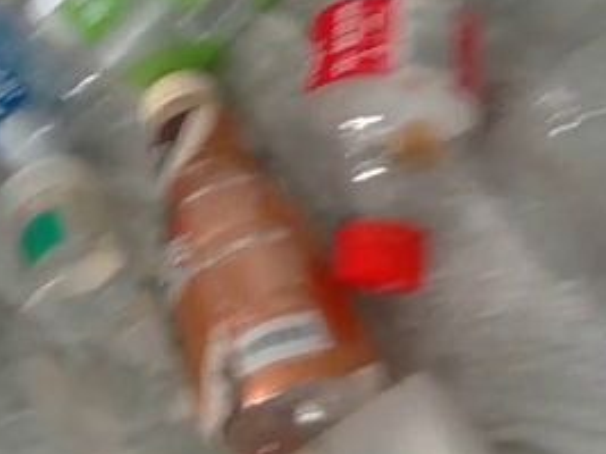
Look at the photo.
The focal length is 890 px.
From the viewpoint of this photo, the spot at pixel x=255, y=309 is 11.0 inches away.
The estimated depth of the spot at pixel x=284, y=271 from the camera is 11.4 inches.
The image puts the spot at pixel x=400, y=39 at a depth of 11.5 inches.
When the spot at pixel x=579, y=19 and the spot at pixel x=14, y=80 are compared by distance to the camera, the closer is the spot at pixel x=579, y=19.
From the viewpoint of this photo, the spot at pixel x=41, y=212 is 14.0 inches away.
